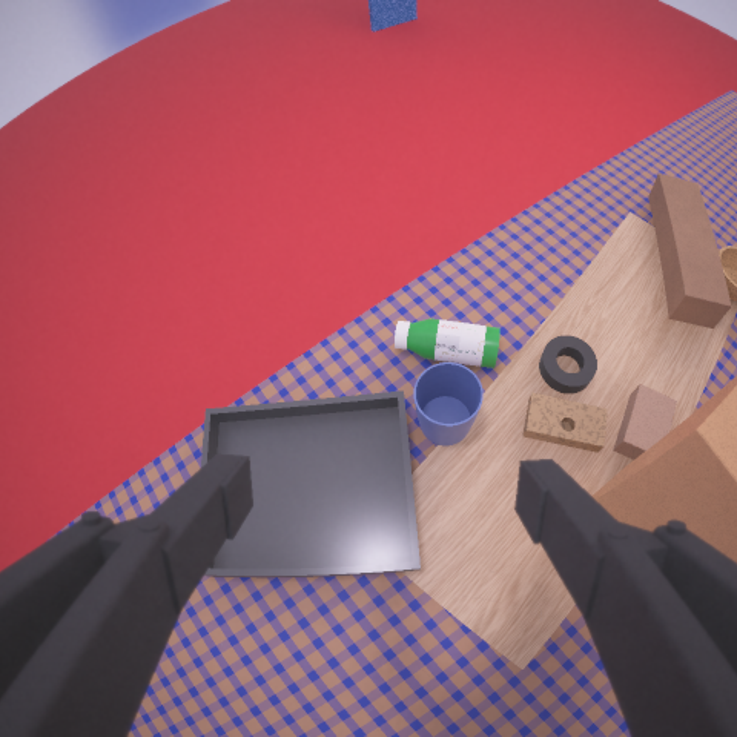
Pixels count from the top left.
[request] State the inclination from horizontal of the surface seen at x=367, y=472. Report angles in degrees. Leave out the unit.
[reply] 0
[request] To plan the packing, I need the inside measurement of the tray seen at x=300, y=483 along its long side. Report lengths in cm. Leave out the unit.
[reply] 19.6
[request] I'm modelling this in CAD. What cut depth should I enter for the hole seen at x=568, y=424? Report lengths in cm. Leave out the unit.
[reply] 1.2
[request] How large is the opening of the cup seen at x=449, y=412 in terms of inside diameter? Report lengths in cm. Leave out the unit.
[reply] 5.9
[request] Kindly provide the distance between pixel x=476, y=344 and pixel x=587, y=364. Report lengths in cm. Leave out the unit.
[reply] 12.5
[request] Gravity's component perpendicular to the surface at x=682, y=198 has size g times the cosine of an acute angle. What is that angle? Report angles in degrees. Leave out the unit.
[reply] 0
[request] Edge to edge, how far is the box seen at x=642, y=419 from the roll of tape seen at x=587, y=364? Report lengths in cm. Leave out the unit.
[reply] 4.8
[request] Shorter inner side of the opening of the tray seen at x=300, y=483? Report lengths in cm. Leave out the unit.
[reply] 15.9
